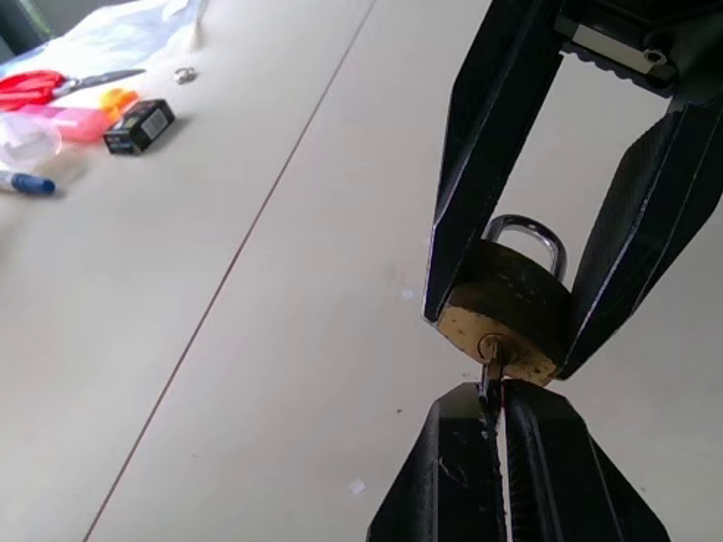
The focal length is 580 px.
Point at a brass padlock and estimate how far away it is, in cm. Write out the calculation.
Location: (504, 312)
Edge pixels: (461, 271), (566, 318)
Size in the image = sqrt((566 - 461)**2 + (318 - 271)**2) = 115 px
Actual size ~ 2.0 cm
Distance = focal length * actual size / size in the image = 580 * 2.0 / 115 = 10.1 cm
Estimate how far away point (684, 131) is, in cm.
9.3
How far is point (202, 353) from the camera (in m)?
0.249
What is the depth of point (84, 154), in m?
0.390
